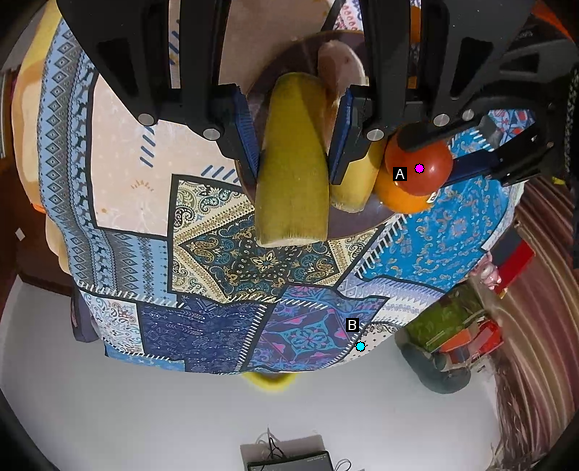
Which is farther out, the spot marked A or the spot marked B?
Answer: The spot marked B.
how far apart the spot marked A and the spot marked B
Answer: 42.3 cm.
